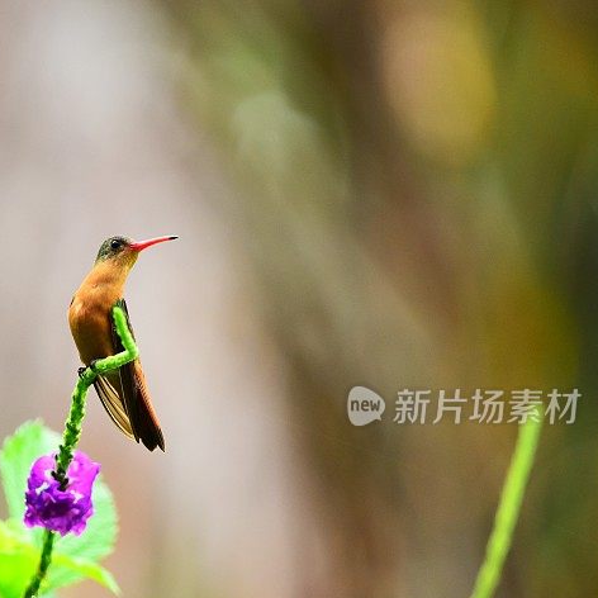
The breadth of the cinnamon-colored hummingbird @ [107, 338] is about 2.3 cm.
